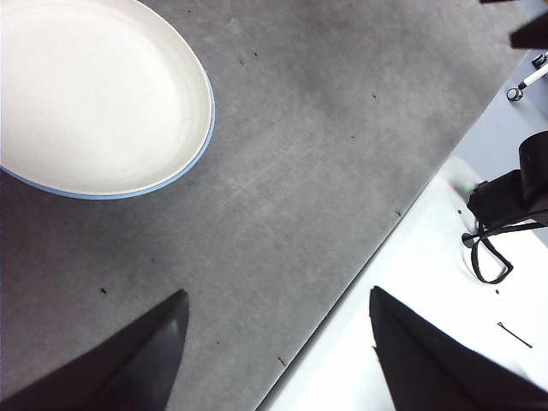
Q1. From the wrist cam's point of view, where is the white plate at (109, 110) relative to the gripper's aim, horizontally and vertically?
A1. That's 150 mm to the left and 30 mm up.

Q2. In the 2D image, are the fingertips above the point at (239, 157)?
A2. No.

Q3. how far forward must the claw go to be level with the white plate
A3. 242 mm ahead.

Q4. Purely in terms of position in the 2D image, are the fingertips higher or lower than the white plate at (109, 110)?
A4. The fingertips are lower in the 2D image.

